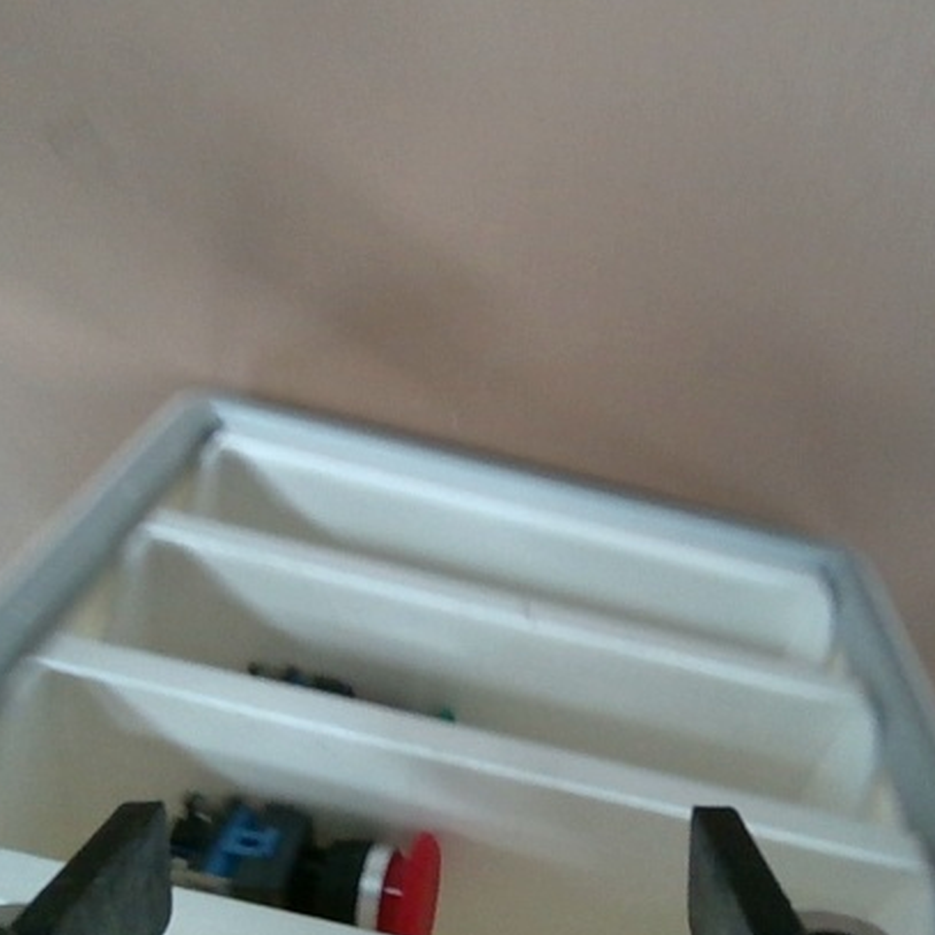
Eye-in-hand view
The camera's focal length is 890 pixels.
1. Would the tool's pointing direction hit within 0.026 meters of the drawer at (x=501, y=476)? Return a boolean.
False
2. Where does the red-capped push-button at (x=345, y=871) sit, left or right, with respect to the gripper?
left
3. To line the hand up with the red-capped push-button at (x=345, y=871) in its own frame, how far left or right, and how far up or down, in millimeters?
left: 29 / down: 44
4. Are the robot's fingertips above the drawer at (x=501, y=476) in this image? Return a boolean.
False
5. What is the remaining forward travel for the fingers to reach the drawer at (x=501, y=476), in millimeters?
199
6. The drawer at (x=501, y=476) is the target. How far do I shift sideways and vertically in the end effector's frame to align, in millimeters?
right: 17 / up: 62
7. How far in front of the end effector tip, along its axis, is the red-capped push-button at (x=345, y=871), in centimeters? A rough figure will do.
8
